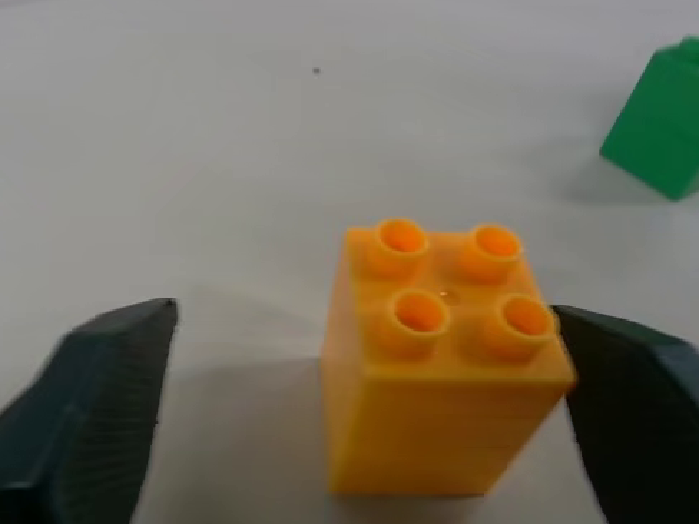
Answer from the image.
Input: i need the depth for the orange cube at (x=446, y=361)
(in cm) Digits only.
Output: 7.8
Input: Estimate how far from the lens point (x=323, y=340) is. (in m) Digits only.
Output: 0.115
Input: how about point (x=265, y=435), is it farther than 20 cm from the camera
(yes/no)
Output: no
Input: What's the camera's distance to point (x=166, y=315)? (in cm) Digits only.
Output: 9.2
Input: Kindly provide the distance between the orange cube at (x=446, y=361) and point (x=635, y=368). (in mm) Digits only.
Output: 26
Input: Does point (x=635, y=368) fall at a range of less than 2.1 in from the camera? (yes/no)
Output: no
